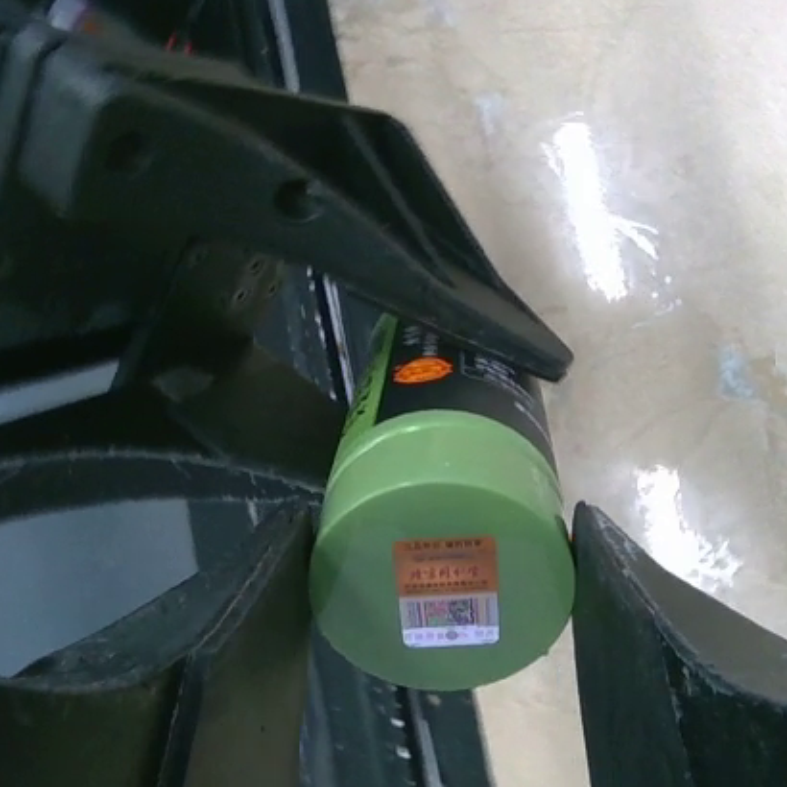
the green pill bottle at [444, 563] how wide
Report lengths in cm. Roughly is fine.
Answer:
5 cm.
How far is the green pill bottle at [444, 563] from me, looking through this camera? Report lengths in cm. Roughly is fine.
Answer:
13 cm.
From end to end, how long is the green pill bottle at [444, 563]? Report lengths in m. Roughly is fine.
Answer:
0.07 m.
